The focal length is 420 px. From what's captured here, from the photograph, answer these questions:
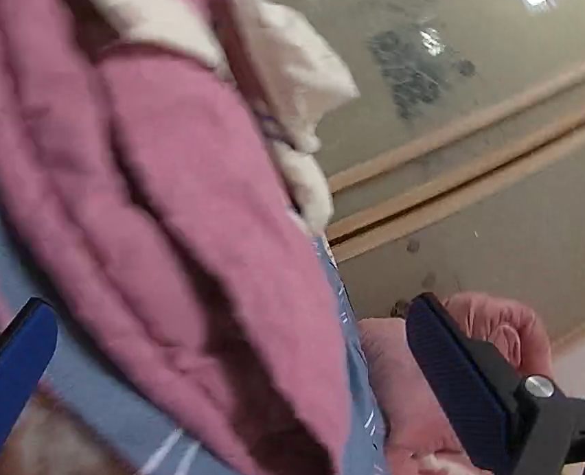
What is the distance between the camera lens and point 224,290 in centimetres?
18.7

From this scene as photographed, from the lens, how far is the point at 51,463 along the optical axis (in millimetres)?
134

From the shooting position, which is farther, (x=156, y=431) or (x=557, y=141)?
(x=557, y=141)

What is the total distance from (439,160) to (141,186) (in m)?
1.340

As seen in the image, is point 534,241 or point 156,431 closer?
point 156,431

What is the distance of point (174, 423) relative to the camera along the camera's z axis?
16.8 cm

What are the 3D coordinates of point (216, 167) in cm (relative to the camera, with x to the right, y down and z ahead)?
(-3.9, -3.6, 21.4)

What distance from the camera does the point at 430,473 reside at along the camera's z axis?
2.602 feet

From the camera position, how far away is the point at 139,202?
168mm

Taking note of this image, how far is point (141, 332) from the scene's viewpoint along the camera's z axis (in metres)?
0.159

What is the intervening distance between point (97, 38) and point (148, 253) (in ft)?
0.316

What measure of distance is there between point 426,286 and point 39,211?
144.5 cm

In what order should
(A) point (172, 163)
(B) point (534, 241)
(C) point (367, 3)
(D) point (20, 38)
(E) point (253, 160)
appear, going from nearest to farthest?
(D) point (20, 38)
(A) point (172, 163)
(E) point (253, 160)
(C) point (367, 3)
(B) point (534, 241)

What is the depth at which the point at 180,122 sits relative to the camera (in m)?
0.196

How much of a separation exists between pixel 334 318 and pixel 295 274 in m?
0.093

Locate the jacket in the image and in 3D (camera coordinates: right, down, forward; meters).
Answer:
[130, 157], at (-0.067, -0.033, 0.165)

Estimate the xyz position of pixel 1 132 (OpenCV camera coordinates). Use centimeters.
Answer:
(-9.9, -3.4, 11.6)

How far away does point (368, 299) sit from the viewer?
1.459 m
